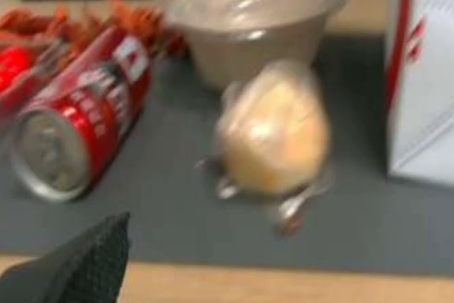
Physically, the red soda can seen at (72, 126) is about 14.0cm in length.
